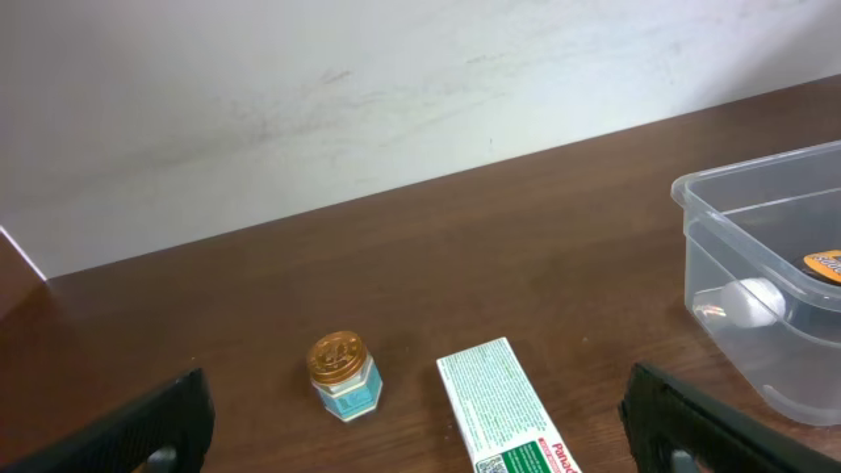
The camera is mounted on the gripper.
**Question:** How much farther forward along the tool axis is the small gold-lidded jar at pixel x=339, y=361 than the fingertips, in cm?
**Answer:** I'd say 14 cm.

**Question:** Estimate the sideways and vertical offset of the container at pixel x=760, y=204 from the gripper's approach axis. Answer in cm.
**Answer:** It's 22 cm to the right and 3 cm down in the gripper's frame.

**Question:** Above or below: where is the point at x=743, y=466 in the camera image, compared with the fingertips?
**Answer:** The point at x=743, y=466 appears below the fingertips in the camera image.

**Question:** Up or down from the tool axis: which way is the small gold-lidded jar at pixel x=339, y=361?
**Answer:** The gripper should go down.

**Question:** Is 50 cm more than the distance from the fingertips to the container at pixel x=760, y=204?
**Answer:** yep

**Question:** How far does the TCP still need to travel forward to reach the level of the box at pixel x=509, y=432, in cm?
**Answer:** About 9 cm along the axis.

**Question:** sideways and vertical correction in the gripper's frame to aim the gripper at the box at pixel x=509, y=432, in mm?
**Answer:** To center the box at pixel x=509, y=432 on the tool axis, the gripper moves 48 mm to the right and 122 mm down.

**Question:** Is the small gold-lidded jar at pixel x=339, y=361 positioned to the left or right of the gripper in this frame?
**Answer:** Easy: left.

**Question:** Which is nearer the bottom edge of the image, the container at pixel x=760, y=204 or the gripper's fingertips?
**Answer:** The gripper's fingertips are nearer the bottom of the image than the container at pixel x=760, y=204.

